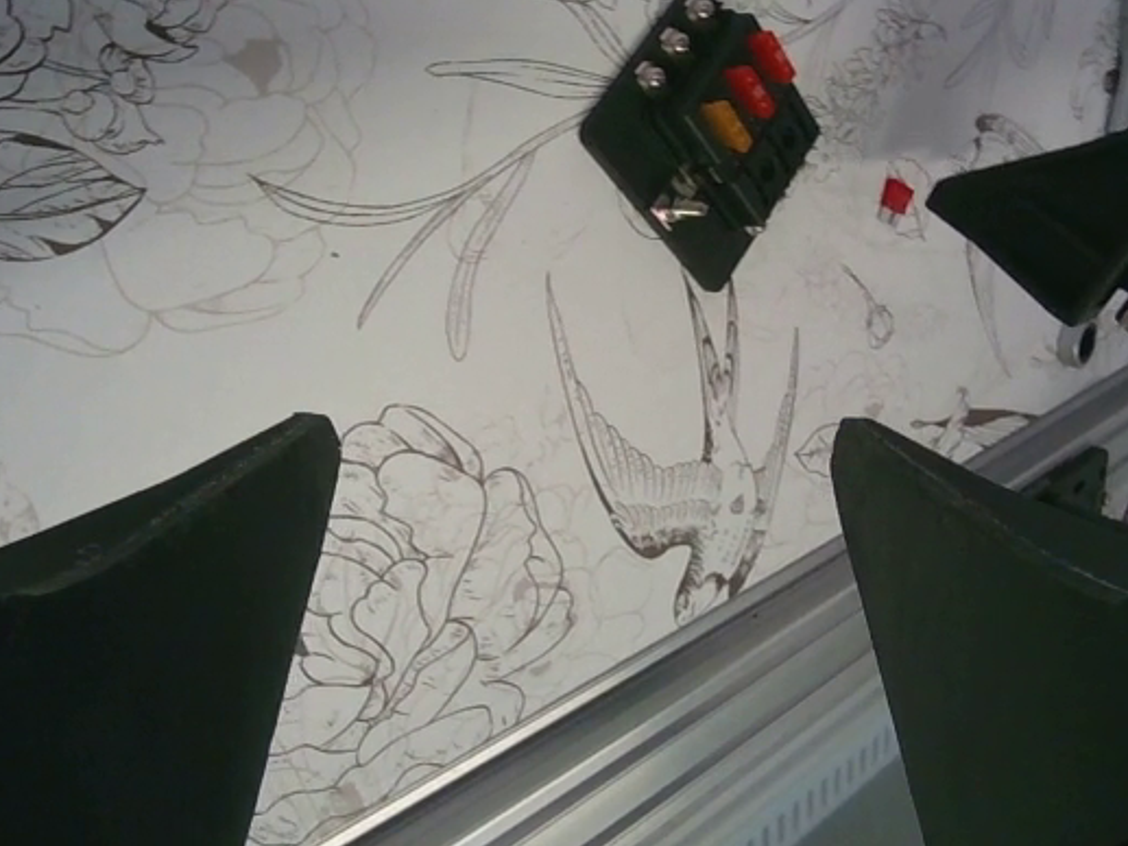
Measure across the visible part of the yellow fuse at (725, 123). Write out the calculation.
Real size ≈ 1.9 cm
Edges: (713, 102), (743, 153)
Size in the image = √((743 - 713)² + (153 - 102)²) = 59 px
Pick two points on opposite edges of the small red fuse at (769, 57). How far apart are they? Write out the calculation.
Real size ≈ 1.7 cm
Edges: (758, 34), (782, 82)
Size in the image = √((782 - 758)² + (82 - 34)²) = 54 px
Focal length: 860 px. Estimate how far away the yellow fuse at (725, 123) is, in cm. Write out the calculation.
Distance from the camera = focal length × real size / size in the image = 860 × 1.9 / 59 = 27.7 cm
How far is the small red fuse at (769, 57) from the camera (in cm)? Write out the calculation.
Distance from the camera = focal length × real size / size in the image = 860 × 1.7 / 54 = 27.1 cm
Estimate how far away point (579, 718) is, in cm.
32.2
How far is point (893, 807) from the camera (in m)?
0.488
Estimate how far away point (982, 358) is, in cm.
46.2
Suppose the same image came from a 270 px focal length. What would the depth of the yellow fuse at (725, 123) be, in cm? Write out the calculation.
Distance from the camera = focal length × real size / size in the image = 270 × 1.9 / 59 = 8.7 cm
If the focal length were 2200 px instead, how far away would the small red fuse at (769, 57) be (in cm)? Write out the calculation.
Distance from the camera = focal length × real size / size in the image = 2200 × 1.7 / 54 = 69.3 cm
